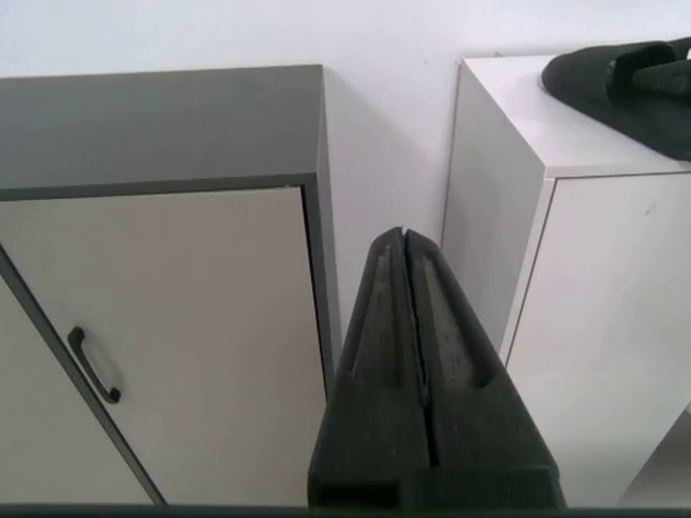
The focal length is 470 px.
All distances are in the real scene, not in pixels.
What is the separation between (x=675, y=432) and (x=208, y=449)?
0.76 m

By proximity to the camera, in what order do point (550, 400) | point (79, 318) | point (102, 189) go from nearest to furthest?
1. point (102, 189)
2. point (79, 318)
3. point (550, 400)

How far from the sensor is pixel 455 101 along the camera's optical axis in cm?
55.5

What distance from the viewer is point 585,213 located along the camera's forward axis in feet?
1.09

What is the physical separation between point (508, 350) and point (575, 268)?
107 millimetres

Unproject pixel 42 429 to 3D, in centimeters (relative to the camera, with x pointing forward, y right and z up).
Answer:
(50.5, -31.4, -17.7)

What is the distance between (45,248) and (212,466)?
1.092 feet

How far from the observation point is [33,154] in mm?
364

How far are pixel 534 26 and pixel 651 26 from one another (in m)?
0.13

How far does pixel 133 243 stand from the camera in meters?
0.35

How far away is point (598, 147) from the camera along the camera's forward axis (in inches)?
13.02

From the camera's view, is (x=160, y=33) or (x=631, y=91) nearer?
(x=631, y=91)

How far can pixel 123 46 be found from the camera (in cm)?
50.6

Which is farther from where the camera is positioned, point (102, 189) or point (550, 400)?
point (550, 400)

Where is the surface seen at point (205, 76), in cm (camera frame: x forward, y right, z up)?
(50.0, -14.5, 18.8)

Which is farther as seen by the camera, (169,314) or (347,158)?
(347,158)

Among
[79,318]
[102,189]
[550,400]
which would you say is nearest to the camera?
[102,189]

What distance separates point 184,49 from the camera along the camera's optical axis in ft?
1.67

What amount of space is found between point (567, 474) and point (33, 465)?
65.5cm

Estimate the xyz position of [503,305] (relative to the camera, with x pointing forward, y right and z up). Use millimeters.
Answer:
(419, 139, -41)

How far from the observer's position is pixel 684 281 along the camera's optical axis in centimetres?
38.6

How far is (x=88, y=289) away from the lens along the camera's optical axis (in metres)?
0.38

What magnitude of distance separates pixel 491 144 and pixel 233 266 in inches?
9.91
